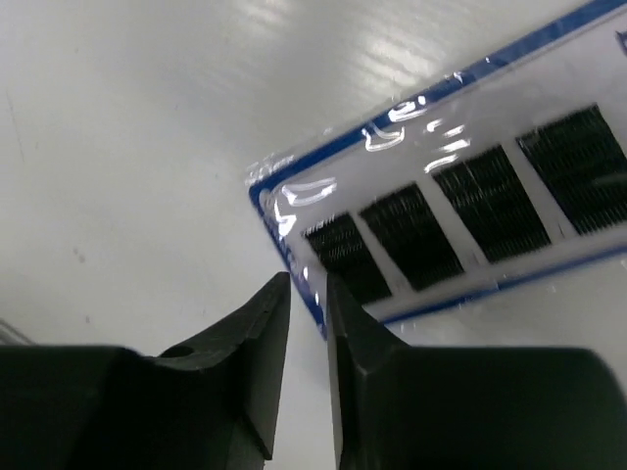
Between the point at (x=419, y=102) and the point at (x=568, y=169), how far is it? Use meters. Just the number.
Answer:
0.053
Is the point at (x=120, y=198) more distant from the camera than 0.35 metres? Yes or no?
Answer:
No.
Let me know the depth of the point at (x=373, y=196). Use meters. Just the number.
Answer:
0.146
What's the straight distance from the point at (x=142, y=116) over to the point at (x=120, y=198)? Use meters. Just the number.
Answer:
0.043
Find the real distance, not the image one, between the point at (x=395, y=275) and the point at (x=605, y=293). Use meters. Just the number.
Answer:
0.073
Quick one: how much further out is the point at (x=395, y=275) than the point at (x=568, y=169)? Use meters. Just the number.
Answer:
0.029
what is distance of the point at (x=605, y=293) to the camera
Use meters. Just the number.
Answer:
0.132
